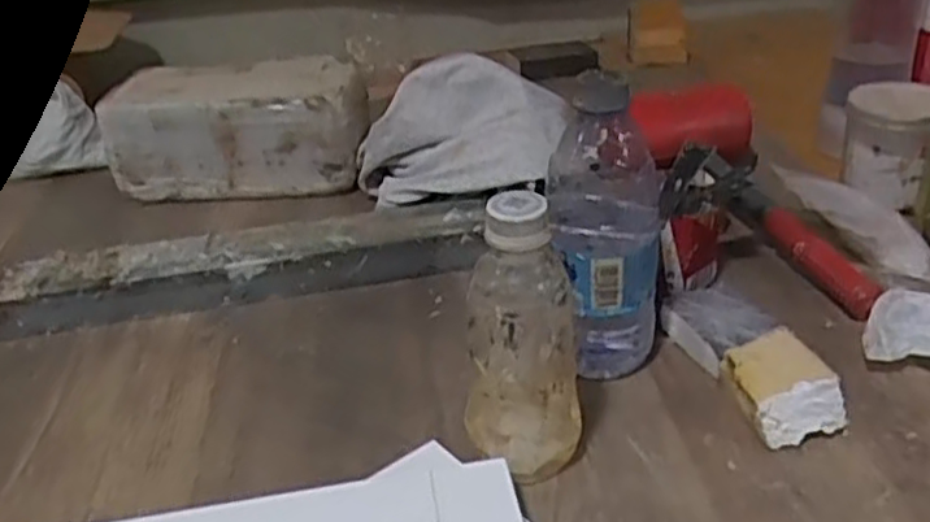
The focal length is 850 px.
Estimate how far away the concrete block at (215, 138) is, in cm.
83.4
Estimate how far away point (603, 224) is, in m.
0.49
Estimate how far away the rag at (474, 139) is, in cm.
72.9
